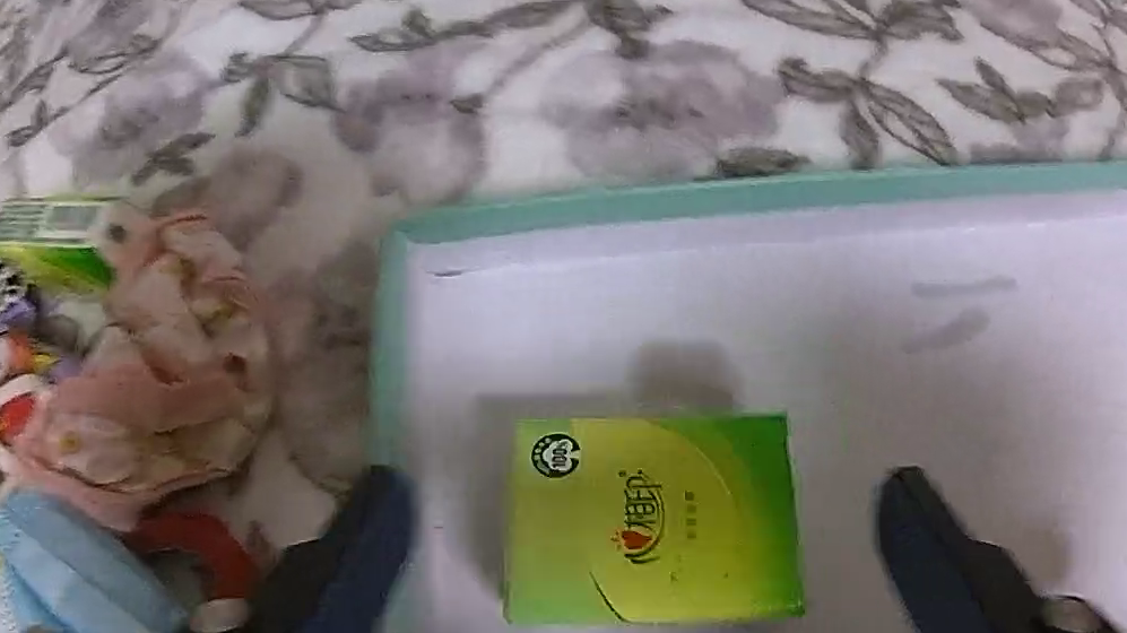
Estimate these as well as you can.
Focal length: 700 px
Query: I'm about to grab the green packet at pixel (632,516). How wide is it?
Options: 16.5 centimeters | 6.2 centimeters | 3.8 centimeters | 10.1 centimeters
Result: 6.2 centimeters
Query: what is distance of the green packet at pixel (632,516) to the camera
Options: 14.2 centimeters | 30.9 centimeters
Result: 14.2 centimeters
